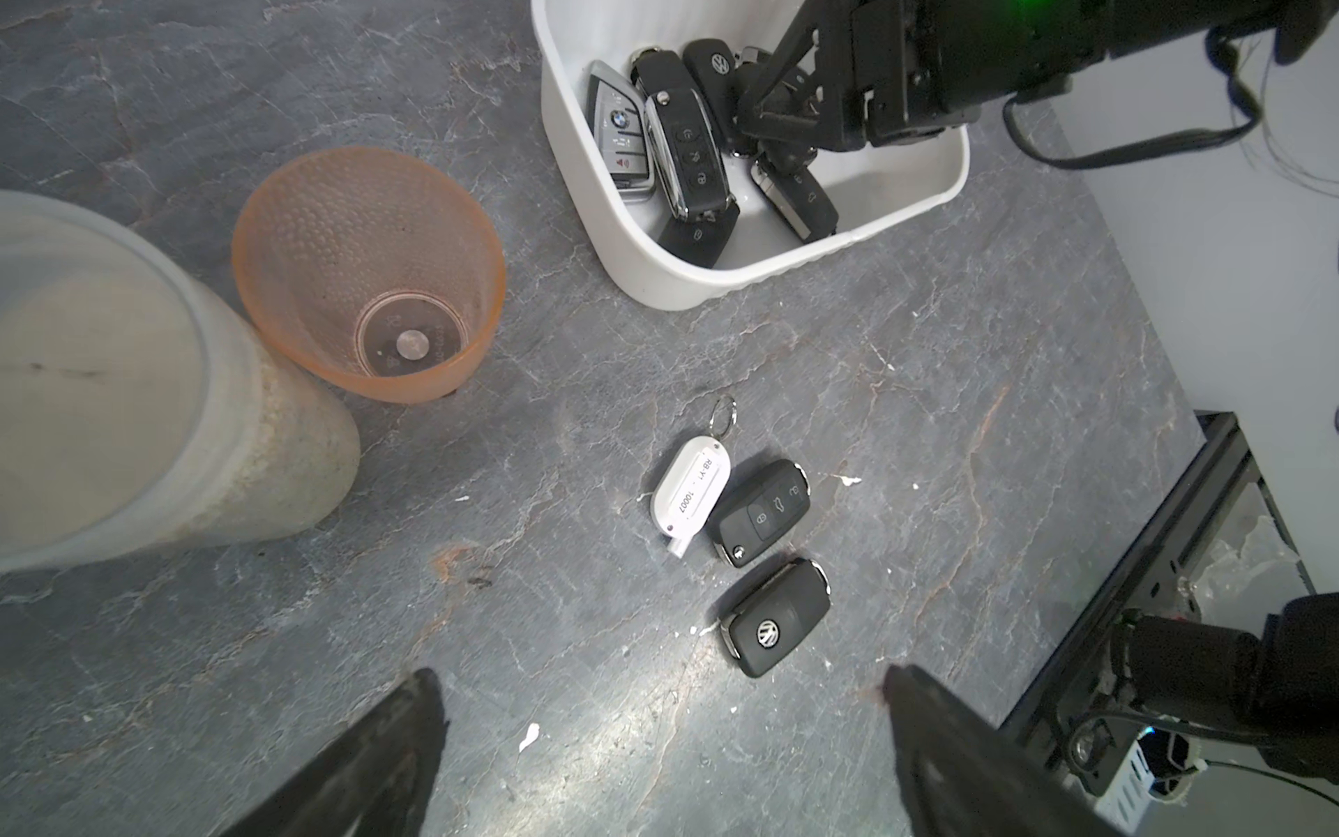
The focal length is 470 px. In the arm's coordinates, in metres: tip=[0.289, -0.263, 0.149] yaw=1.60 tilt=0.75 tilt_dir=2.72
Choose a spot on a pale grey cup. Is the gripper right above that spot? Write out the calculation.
Pale grey cup: at (146, 406)
Going straight down, the gripper lands at: (552, 593)
Offset right in the image ≈ -0.097 m
Offset up in the image ≈ 0.052 m
Image right, in the arm's axes = (cos(yaw), sin(yaw)) = (cos(1.60), sin(1.60)) = (-0.029, 1.000)
Image up, in the arm's axes = (-sin(yaw), cos(yaw)) = (-1.000, -0.029)
Move = offset right × image right + offset up × image up = -0.097 × (-0.029, 1.000) + 0.052 × (-1.000, -0.029) = (-0.049, -0.099) m
Target = tip + move = (0.289, -0.263) + (-0.049, -0.099) = (0.240, -0.362) m
Distance to move = √((-0.049)² + (-0.099)²) = 0.110 m
Lined up (within 0.02 m)? 0.110 ≥ 0.02, so no
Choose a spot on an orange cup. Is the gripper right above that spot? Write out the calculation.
Orange cup: at (369, 275)
Going straight down, the gripper lands at: (552, 593)
Offset right in the image ≈ -0.084 m
Offset up in the image ≈ 0.129 m
Image right, in the arm's axes = (cos(yaw), sin(yaw)) = (cos(1.60), sin(1.60)) = (-0.029, 1.000)
Image up, in the arm's axes = (-sin(yaw), cos(yaw)) = (-1.000, -0.029)
Move = offset right × image right + offset up × image up = -0.084 × (-0.029, 1.000) + 0.129 × (-1.000, -0.029) = (-0.127, -0.088) m
Target = tip + move = (0.289, -0.263) + (-0.127, -0.088) = (0.162, -0.351) m
Distance to move = √((-0.127)² + (-0.088)²) = 0.155 m
Lined up (within 0.02 m)? 0.155 ≥ 0.02, so no
